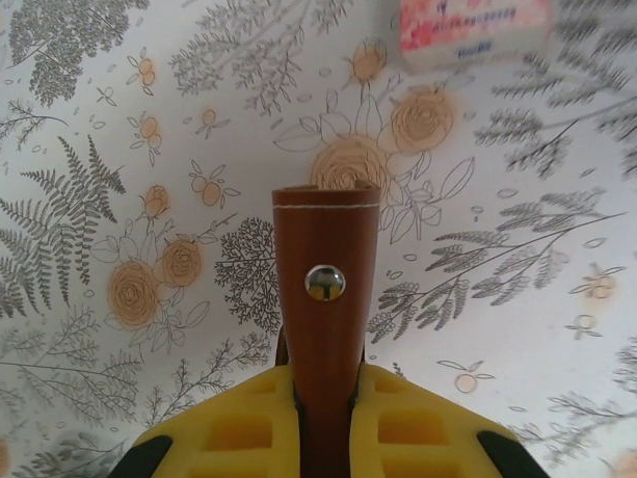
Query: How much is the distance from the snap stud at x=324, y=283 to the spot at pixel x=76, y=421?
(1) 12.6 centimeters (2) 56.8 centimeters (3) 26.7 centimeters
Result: (3)
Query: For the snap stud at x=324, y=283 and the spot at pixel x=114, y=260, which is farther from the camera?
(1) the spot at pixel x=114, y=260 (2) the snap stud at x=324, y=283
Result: (1)
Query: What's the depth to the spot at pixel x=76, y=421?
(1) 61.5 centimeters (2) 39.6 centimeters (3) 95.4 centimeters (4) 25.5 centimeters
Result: (4)
